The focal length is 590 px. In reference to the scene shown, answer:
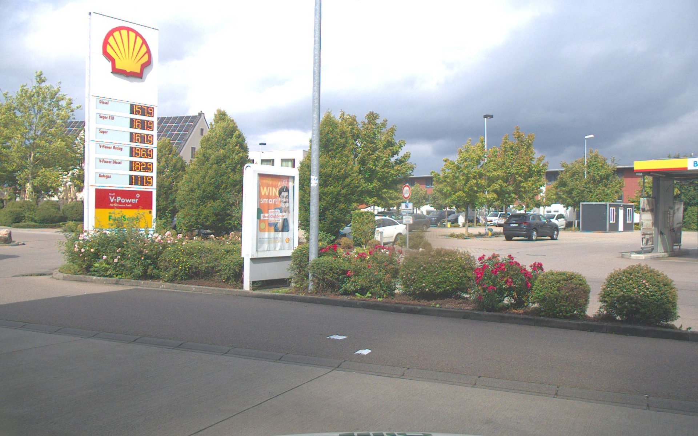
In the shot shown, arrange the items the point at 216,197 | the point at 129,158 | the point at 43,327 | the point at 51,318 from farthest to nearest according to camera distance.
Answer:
the point at 216,197, the point at 129,158, the point at 51,318, the point at 43,327

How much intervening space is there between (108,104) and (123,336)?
429 inches

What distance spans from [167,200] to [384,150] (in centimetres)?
1512

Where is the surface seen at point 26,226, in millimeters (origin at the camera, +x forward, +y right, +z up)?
(51836, -29001, -1007)

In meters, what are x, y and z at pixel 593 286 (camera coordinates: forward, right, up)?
(8.95, 3.64, -1.05)

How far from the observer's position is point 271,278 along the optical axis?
13.4 metres

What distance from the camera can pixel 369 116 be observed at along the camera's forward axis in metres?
33.1

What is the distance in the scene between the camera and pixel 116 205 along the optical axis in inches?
673

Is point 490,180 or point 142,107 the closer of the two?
point 142,107

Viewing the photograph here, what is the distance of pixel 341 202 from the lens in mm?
26627

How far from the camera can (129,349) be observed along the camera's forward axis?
7208 mm

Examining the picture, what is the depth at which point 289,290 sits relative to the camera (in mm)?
12246

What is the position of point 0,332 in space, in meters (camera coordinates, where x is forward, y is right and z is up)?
(8.30, -5.01, -1.59)

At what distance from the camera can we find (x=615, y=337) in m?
7.87

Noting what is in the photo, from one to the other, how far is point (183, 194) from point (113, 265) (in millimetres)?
19265

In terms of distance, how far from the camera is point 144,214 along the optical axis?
49.3ft

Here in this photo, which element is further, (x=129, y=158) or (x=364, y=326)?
(x=129, y=158)

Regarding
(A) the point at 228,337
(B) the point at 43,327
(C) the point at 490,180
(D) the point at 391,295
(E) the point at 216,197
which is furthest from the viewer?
(C) the point at 490,180

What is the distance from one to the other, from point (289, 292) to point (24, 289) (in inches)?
239

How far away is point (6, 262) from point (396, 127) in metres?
19.5

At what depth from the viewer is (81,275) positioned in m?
15.0

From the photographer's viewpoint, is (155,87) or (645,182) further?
(645,182)

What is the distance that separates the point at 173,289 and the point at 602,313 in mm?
8727
